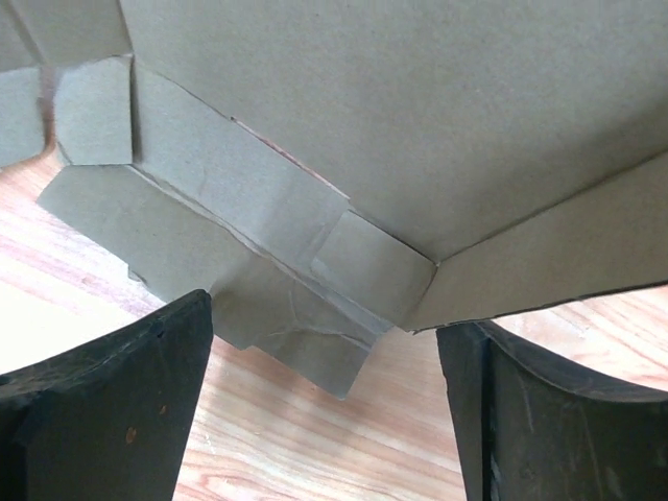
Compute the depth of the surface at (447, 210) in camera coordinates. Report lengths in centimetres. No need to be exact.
approximately 12 cm
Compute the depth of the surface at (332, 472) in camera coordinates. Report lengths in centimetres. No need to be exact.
approximately 17 cm
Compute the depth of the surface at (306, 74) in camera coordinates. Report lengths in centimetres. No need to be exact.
approximately 11 cm
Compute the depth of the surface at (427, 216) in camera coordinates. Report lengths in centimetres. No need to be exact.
approximately 13 cm
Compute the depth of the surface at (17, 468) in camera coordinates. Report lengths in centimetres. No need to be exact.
approximately 6 cm
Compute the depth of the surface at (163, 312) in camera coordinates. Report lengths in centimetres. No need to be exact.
approximately 12 cm
